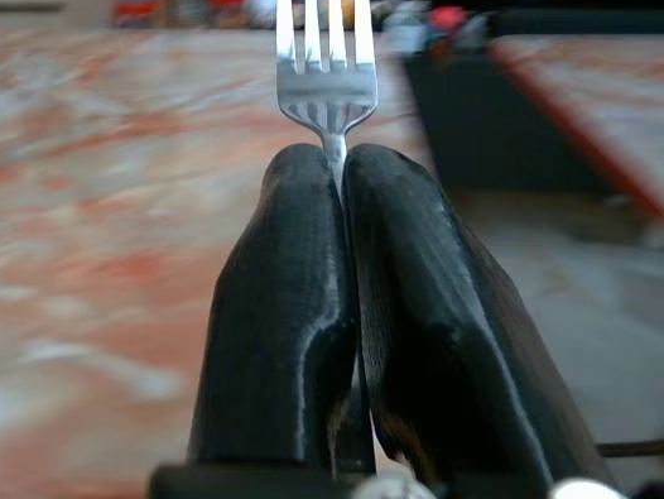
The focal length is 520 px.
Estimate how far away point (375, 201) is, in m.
0.074
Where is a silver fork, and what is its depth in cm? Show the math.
Position in the image: (328, 101)
Edge pixels: (276, 72), (374, 63)
Apparent span = √((374 − 276)² + (72 − 63)²) = 98 px
Physical span ≈ 2.3 cm
Distance from the camera = focal length × physical span / apparent span = 520 × 2.3 / 98 = 12.2 cm
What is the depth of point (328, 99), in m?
0.117
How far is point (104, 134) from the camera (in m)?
0.445
